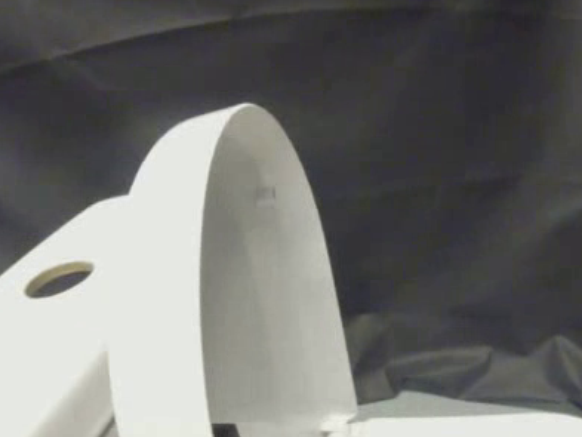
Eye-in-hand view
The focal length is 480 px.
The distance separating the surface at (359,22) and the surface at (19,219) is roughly 0.784 m.
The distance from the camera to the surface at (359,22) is 0.767 m.
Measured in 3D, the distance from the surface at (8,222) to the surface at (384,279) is 0.828 m.
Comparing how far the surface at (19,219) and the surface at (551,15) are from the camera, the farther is the surface at (19,219).
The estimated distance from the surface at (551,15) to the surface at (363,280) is 0.784 m.
